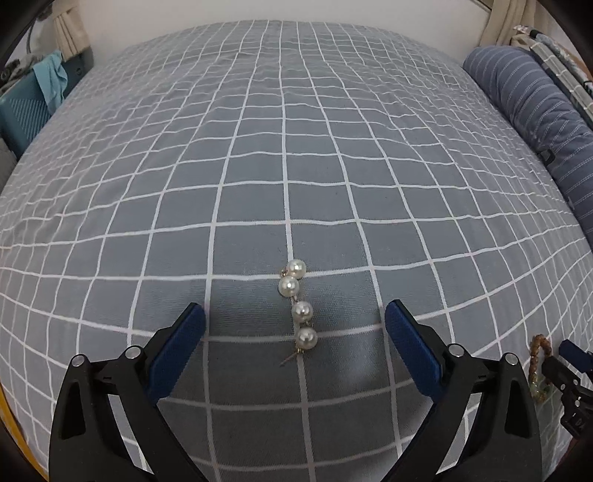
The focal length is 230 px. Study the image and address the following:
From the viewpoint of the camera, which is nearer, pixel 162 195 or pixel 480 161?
pixel 162 195

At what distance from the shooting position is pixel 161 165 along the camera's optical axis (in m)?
0.182

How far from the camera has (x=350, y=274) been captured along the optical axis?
5.27 inches

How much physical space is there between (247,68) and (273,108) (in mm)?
199

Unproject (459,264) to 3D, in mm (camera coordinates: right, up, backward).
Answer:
(125, -16, -141)

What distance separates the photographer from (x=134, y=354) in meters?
0.060

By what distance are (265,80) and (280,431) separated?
1.361ft

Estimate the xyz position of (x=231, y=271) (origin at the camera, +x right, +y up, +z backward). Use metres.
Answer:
(-0.037, -0.016, -0.130)

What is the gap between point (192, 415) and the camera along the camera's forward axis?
0.276 ft

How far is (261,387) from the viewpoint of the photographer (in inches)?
3.82

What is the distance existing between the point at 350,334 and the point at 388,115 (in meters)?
0.282

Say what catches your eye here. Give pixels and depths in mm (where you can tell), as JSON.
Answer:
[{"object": "teal suitcase", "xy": [26, 115]}, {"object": "pearl earring", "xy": [298, 304], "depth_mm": 117}, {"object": "blue striped pillow", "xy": [537, 122]}, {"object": "grey checked bedspread", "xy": [281, 167], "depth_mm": 181}]

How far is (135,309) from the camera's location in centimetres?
11.1

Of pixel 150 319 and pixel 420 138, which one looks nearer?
pixel 150 319

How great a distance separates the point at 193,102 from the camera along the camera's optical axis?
25.5 cm

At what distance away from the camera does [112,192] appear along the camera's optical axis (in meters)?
0.163

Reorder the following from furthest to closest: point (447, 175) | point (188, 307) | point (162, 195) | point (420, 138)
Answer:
point (420, 138) → point (447, 175) → point (162, 195) → point (188, 307)

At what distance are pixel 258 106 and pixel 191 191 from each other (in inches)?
6.18
